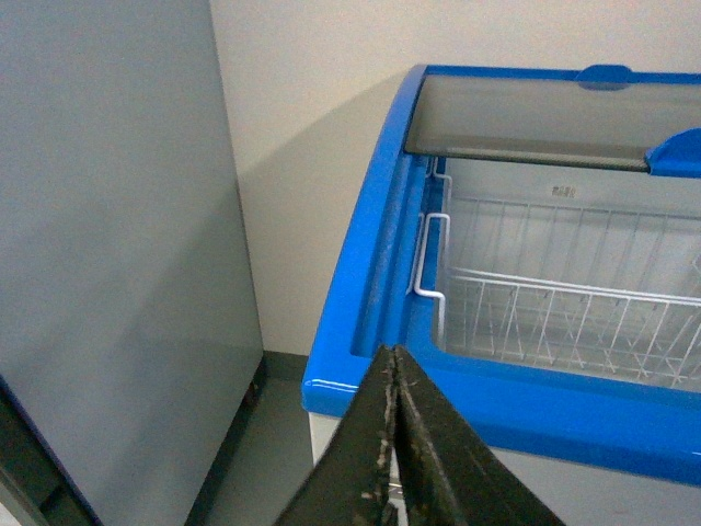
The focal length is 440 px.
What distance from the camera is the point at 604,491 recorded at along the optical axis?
0.21m

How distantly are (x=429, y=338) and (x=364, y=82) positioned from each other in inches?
20.95

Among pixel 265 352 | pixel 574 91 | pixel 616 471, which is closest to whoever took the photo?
pixel 616 471

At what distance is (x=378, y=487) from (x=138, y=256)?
58.5cm

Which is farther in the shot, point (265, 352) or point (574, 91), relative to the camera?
point (265, 352)

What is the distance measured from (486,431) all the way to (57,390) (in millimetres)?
466

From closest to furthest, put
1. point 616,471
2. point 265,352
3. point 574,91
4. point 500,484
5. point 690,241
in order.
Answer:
point 500,484, point 616,471, point 574,91, point 690,241, point 265,352

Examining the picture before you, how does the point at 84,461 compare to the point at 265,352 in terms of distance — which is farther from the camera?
the point at 265,352

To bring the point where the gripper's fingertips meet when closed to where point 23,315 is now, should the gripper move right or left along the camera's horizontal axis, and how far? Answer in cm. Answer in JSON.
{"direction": "left", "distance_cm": 32.2}

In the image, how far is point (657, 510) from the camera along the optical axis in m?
0.21

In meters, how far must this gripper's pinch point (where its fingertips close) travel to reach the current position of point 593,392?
0.15

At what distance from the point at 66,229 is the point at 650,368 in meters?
0.77

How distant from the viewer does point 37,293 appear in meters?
0.43

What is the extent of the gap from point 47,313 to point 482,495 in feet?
1.65

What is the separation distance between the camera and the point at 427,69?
618 mm

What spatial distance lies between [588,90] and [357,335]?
1.539 ft

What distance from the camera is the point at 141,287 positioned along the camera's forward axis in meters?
0.59

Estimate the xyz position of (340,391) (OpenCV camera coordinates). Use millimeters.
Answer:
(-5, 61, 218)

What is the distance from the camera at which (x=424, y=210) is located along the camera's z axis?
0.43 metres

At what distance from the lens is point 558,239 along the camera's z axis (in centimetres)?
70.8

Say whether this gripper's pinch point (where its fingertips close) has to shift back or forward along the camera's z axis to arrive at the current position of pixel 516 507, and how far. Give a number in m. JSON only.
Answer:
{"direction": "back", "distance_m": 0.043}

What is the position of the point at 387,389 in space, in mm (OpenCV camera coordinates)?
(7, 22, 82)

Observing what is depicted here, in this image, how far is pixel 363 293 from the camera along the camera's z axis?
26.4cm

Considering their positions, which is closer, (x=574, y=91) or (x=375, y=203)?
(x=375, y=203)

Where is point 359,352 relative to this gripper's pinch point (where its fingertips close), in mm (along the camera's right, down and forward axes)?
(-4, 24, 139)

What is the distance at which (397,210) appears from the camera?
0.34 m

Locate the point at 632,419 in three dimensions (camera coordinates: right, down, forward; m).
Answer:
(0.128, 0.068, 0.197)
